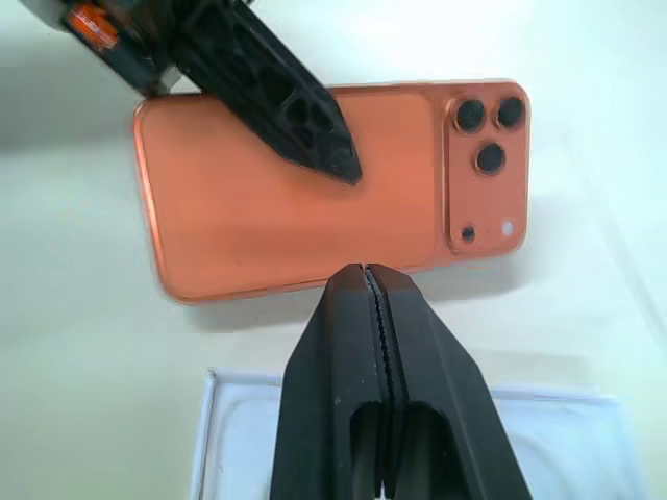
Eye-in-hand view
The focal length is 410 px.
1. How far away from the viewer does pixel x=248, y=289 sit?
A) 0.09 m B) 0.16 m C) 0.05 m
B) 0.16 m
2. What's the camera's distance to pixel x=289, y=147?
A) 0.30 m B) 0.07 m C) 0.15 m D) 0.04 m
C) 0.15 m
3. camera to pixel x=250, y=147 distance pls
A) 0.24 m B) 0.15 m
B) 0.15 m
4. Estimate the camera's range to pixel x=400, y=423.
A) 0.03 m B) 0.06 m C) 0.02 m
B) 0.06 m
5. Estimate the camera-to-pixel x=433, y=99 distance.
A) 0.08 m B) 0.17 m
B) 0.17 m
